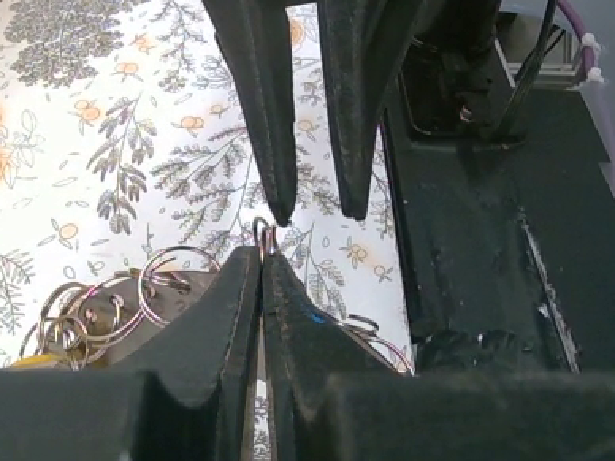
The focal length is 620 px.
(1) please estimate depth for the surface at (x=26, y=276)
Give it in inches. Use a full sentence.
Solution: Seen from the camera, the surface at (x=26, y=276) lies at a depth of 11.5 in.
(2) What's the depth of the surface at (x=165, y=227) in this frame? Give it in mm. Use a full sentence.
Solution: Looking through the camera, the surface at (x=165, y=227) is about 316 mm away.
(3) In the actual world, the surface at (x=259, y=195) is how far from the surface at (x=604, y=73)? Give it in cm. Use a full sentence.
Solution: The estimated distance from the surface at (x=604, y=73) to the surface at (x=259, y=195) is 25.6 cm.
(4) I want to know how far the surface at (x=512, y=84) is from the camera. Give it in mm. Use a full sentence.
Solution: The surface at (x=512, y=84) is at a depth of 400 mm.
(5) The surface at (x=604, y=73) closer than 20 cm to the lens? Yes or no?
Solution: No.
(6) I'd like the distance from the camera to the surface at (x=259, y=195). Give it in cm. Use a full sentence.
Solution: The distance from the camera to the surface at (x=259, y=195) is 33.4 cm.
